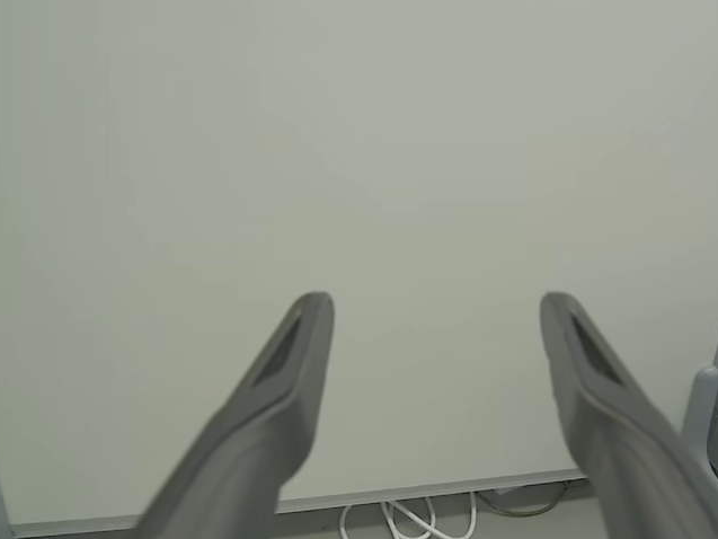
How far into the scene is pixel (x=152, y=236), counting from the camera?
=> Somewhere near 604 millimeters.
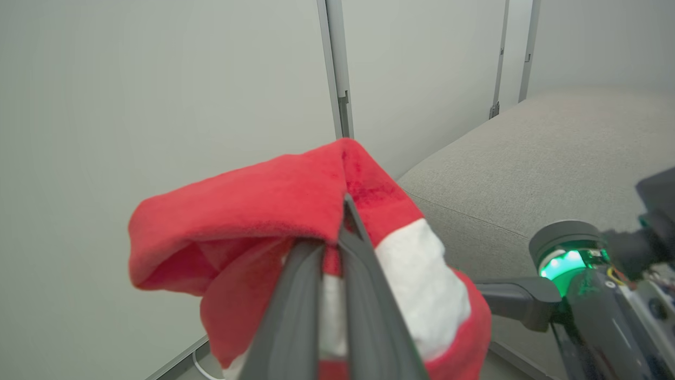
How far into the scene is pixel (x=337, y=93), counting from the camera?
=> Somewhere near 687 millimeters.
